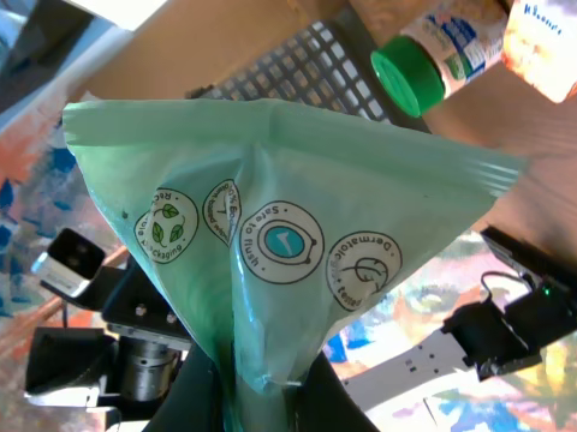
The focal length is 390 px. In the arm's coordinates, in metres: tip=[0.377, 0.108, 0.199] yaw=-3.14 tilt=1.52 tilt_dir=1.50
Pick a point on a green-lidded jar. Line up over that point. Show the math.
Green-lidded jar: pixel (445, 49)
Going straight down, the gripper lands: right of the image
Offset right in the image ≈ 0.019 m (measured parallel to the ground, though from here the point appears left of the landing spot)
Offset up in the image ≈ -0.234 m
Image right, in the arm's axes = (cos(yaw), sin(yaw)) = (cos(-3.14), sin(-3.14)) = (-1.000, -0.002)
Image up, in the arm's axes = (-sin(yaw), cos(yaw)) = (0.002, -1.000)
Move = offset right × image right + offset up × image up = 0.019 × (-1.000, -0.002) + (-0.234) × (0.002, -1.000) = (-0.019, 0.234) m
New position = tip + move = (0.377, 0.108) + (-0.019, 0.234) = (0.358, 0.342) m
Distance to move = √((-0.019)² + 0.234²) = 0.235 m
Lined up to begin with (within 0.02 m)? 0.235 ≥ 0.02, so no
